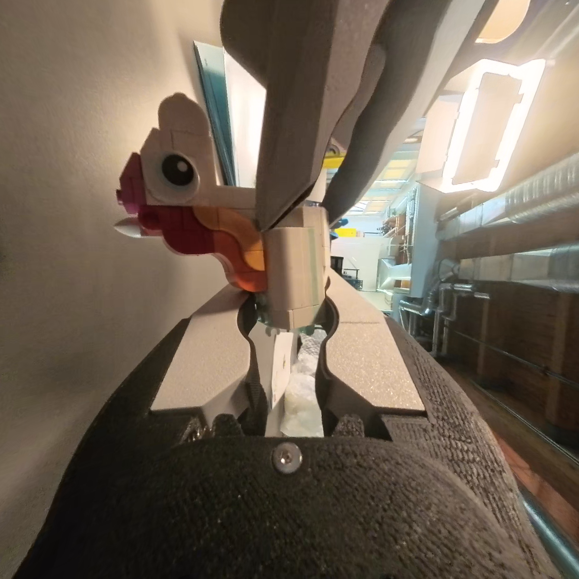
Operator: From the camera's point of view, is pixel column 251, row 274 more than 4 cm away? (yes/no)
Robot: yes
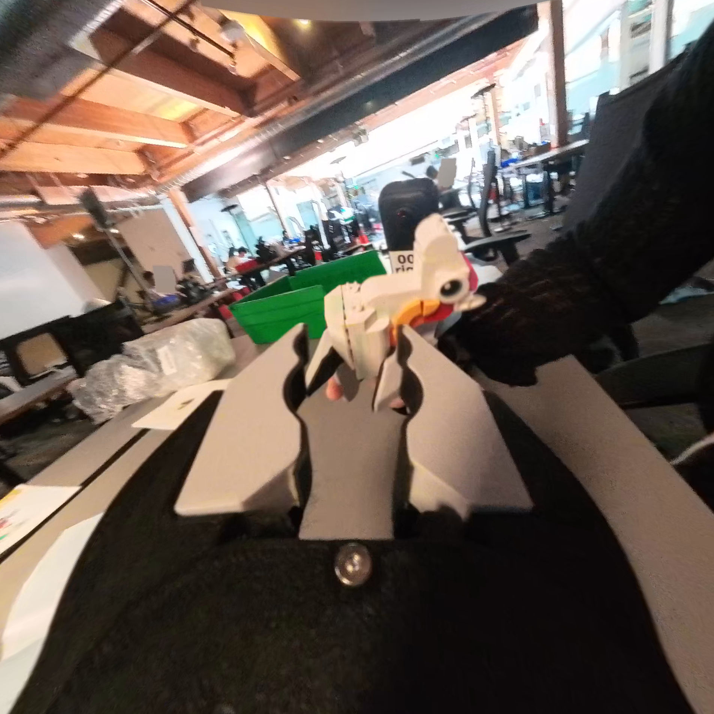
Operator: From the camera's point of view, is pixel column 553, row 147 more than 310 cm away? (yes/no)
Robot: yes
